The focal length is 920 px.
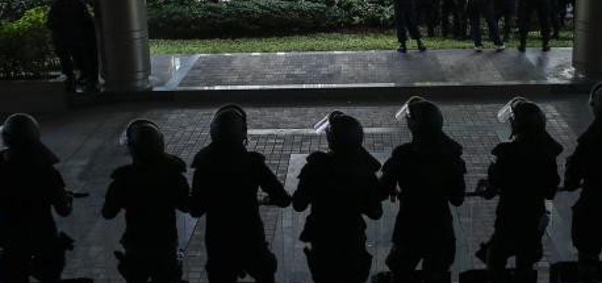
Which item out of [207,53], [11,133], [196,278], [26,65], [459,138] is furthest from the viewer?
[207,53]

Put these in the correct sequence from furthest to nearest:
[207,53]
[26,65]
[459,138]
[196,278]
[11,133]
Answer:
[207,53] → [26,65] → [459,138] → [196,278] → [11,133]

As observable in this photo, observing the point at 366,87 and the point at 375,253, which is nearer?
the point at 375,253

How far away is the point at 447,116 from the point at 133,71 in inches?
167

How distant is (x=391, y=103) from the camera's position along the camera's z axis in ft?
38.6

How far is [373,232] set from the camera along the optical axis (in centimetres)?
723

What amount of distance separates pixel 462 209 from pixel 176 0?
12.1 metres

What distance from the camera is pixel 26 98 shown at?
11.6 m

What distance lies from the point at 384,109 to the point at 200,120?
89.6 inches

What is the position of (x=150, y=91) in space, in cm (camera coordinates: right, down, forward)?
(-196, -65, 1210)

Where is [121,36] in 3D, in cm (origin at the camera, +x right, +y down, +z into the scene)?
(-233, -137, 1210)

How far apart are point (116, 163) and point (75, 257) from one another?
8.33ft

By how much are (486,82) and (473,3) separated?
224 centimetres

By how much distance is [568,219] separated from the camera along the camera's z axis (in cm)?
750

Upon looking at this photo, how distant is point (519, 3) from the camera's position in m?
14.2

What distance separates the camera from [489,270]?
5.60 metres

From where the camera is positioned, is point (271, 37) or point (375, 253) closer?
point (375, 253)

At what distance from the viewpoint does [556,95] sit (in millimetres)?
11843

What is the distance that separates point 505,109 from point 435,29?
37.8 feet

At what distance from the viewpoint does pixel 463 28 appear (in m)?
15.7

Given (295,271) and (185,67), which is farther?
(185,67)

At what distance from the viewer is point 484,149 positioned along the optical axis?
9.58 metres

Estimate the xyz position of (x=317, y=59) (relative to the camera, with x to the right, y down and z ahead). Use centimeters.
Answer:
(25, -122, 1377)
